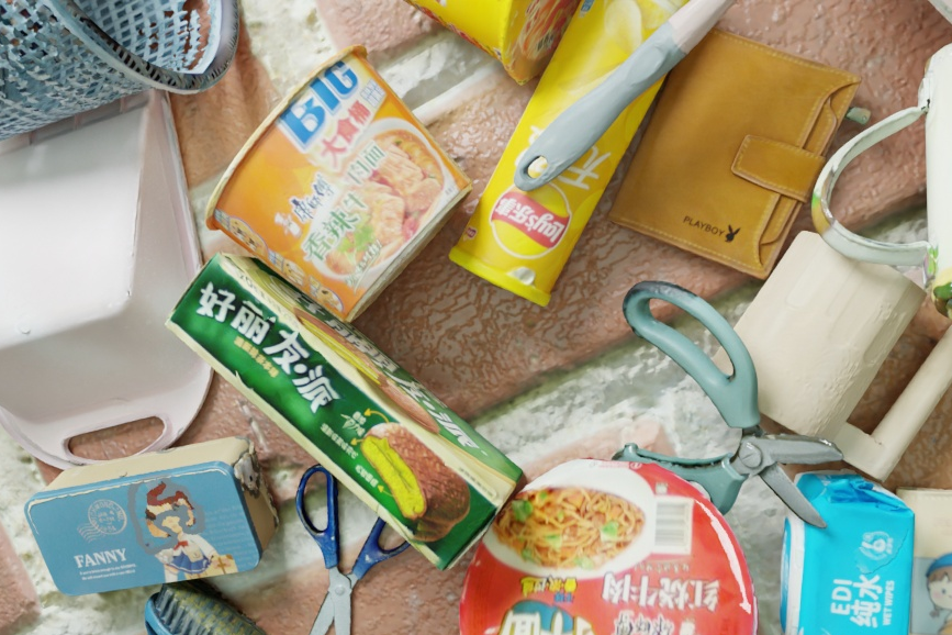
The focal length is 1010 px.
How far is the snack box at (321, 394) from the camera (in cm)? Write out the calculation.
Edges: (198, 275), (490, 524)
Real span ≈ 25.4 cm
Span in pixels = √((490 − 198)² + (524 − 275)²) = 384 px
Distance from the camera = focal length × real span / span in pixels = 1010 × 25.4 / 384 = 66.8 cm
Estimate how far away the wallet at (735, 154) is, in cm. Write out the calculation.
Edges: (777, 49), (689, 251)
Real span ≈ 13.6 cm
Span in pixels = √((777 − 689)² + (251 − 49)²) = 220 px
Distance from the camera = focal length × real span / span in pixels = 1010 × 13.6 / 220 = 62.4 cm
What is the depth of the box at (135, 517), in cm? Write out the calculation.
Edges: (35, 541), (272, 496)
Real span ≈ 17.6 cm
Span in pixels = √((272 − 35)² + (541 − 496)²) = 241 px
Distance from the camera = focal length × real span / span in pixels = 1010 × 17.6 / 241 = 73.8 cm
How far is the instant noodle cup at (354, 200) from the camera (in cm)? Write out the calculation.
Edges: (366, 54), (209, 229)
Real span ≈ 15.0 cm
Span in pixels = √((366 − 209)² + (229 − 54)²) = 235 px
Distance from the camera = focal length × real span / span in pixels = 1010 × 15.0 / 235 = 64.5 cm
